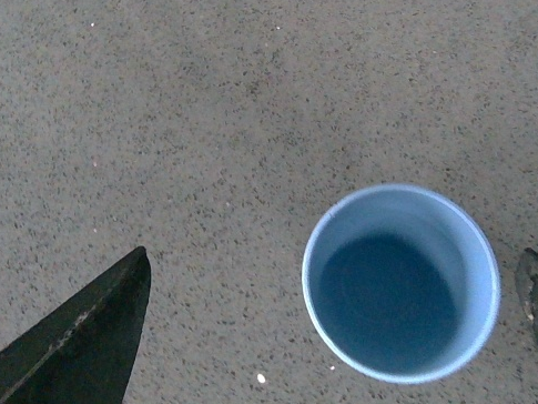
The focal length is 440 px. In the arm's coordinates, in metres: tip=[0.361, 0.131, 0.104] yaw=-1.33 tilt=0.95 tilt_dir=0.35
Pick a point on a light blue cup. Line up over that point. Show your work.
Light blue cup: pixel (403, 281)
Where the gripper would land: (343, 327)
Offset right in the picture ≈ 0.037 m
Offset up in the picture ≈ 0.026 m
Picture right, in the arm's axes = (cos(yaw), sin(yaw)) = (cos(-1.33), sin(-1.33)) = (0.238, -0.971)
Picture up, in the arm's axes = (-sin(yaw), cos(yaw)) = (0.971, 0.238)
Move = offset right · picture right + offset up · picture up = 0.037 · (0.238, -0.971) + 0.026 · (0.971, 0.238) = (0.034, -0.030) m
New position = tip + move = (0.361, 0.131) + (0.034, -0.030) = (0.395, 0.101) m
Distance to move = √(0.034² + (-0.030)²) = 0.045 m
Lined up before the move (within 0.02 m)? 0.045 ≥ 0.02, so no
